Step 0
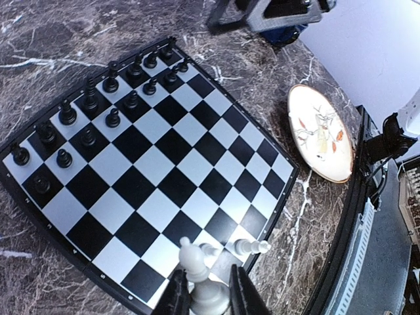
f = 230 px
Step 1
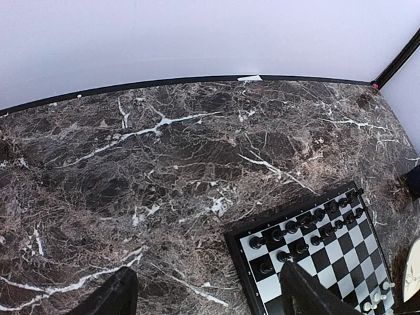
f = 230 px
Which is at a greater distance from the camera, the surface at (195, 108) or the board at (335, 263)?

surface at (195, 108)

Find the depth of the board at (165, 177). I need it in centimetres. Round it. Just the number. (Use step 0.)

23

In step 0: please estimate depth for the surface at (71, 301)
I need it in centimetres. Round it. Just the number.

16

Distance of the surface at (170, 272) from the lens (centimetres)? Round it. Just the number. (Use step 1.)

26

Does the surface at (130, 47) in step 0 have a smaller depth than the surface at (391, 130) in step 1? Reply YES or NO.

YES.

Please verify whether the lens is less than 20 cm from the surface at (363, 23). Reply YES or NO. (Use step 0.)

NO.

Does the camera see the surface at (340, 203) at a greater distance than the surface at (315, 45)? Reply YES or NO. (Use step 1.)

NO.

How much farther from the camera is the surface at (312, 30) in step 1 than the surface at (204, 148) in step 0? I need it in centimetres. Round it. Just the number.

14

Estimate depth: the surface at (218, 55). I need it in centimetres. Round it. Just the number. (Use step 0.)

35

